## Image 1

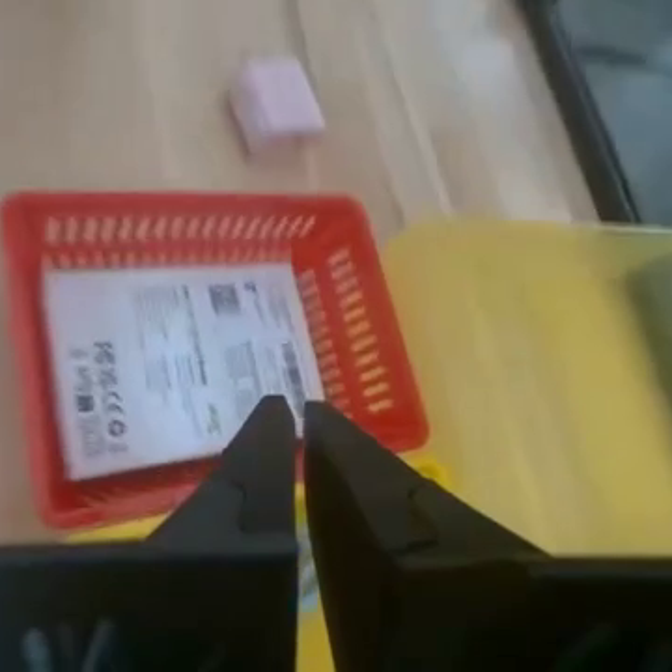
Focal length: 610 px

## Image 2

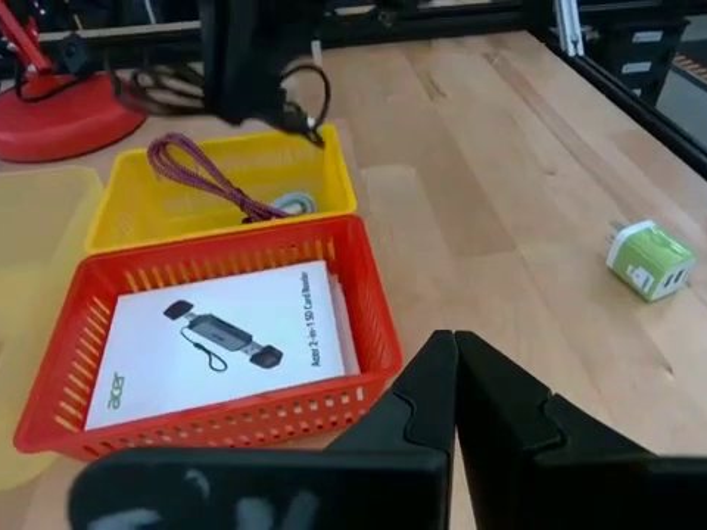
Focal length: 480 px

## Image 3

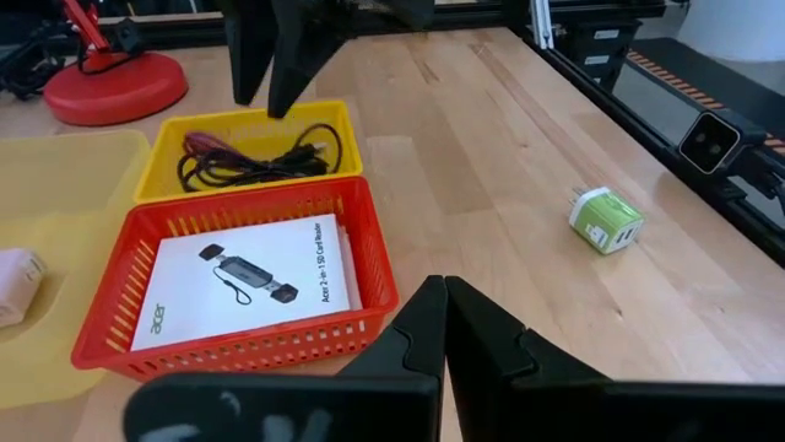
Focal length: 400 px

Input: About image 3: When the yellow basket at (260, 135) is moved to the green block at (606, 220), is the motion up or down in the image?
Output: down
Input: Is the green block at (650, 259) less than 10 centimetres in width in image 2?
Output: yes
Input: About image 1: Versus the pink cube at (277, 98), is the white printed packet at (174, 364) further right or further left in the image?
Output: left
